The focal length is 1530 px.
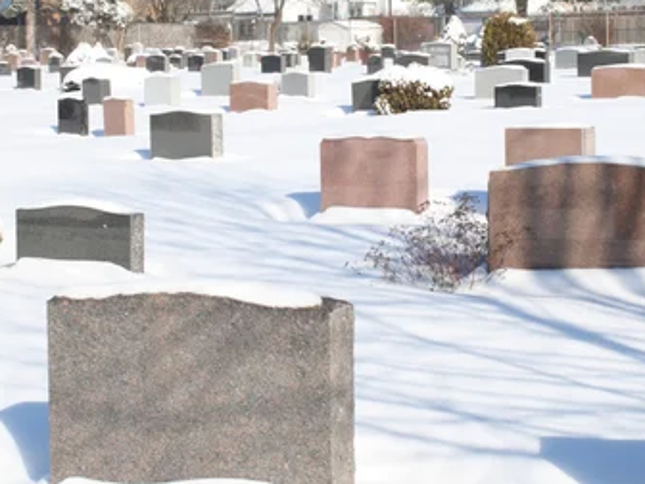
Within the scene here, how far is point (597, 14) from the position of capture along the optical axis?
203 feet

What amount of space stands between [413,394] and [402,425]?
0.73 meters

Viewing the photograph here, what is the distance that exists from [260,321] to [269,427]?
40cm

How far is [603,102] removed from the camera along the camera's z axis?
1174 inches

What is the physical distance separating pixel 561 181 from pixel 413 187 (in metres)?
3.99

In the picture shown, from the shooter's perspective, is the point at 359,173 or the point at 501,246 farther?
the point at 359,173

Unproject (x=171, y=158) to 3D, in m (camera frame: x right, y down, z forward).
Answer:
(-2.22, -1.23, 22.70)

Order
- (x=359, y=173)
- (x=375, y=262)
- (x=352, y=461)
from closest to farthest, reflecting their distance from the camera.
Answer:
(x=352, y=461) → (x=375, y=262) → (x=359, y=173)

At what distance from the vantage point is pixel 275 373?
18.5ft

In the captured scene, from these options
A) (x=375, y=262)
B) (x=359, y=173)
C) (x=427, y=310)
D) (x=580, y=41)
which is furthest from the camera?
(x=580, y=41)

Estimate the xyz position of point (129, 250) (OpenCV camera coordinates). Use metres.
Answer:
(-1.54, 0.07, 12.26)

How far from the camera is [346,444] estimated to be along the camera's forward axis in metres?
5.75

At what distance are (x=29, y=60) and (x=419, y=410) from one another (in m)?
51.6

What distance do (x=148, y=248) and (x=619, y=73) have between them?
60.8ft

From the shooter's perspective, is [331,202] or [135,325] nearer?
[135,325]

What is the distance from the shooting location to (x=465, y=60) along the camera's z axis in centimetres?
4958

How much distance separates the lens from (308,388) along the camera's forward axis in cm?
559

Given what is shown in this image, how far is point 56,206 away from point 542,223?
3945mm

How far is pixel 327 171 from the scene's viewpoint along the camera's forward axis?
16052mm

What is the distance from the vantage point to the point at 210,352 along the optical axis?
18.9 ft

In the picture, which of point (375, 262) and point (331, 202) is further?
point (331, 202)

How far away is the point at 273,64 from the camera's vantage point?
160 feet

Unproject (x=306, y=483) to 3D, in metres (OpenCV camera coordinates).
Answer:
(-0.06, 0.89, 5.69)
